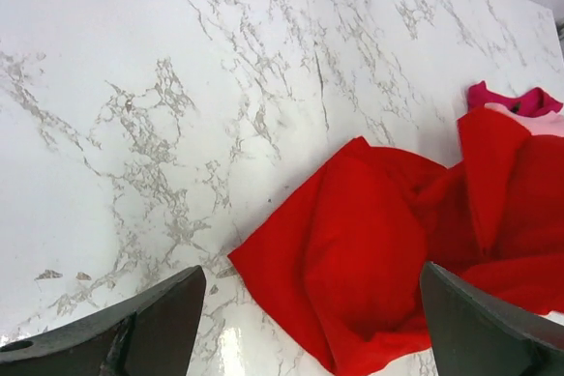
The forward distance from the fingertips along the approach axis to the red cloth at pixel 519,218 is 5.1 inches.
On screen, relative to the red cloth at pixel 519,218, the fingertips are lower.
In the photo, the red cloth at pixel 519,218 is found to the right of the gripper.
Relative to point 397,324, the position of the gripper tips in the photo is higher.
